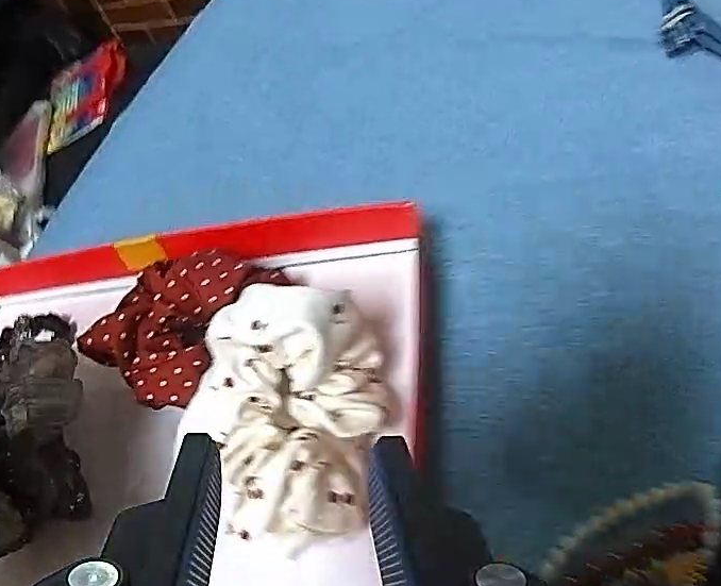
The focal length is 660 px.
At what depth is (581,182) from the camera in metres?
0.283

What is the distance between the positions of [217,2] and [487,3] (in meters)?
0.265

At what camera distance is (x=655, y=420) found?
0.209 meters

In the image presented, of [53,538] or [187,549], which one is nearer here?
[187,549]

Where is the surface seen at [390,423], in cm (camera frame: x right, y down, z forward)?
(1.1, 4.6, 22.6)

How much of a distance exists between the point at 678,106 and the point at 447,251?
144 mm

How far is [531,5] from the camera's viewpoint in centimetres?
37.8

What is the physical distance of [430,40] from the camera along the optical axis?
1.269 feet

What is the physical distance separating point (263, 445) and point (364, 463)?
0.114 ft

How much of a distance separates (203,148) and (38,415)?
22.1 cm

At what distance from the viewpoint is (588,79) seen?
322mm

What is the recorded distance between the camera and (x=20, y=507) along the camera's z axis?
0.754 ft

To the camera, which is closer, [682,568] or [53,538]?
[682,568]

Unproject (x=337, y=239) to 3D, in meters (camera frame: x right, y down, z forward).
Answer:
(-0.010, -0.023, 0.279)

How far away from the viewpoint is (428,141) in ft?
1.081

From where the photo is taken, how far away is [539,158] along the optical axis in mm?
300

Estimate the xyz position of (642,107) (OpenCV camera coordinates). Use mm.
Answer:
(144, -91, 298)

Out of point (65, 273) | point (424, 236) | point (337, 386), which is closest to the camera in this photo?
point (337, 386)

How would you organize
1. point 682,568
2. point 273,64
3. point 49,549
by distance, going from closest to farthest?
point 682,568 → point 49,549 → point 273,64

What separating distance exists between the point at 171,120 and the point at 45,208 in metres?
0.635

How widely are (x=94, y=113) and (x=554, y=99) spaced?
2.816 ft

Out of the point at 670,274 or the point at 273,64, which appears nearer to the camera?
the point at 670,274

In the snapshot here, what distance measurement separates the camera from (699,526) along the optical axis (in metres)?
0.176
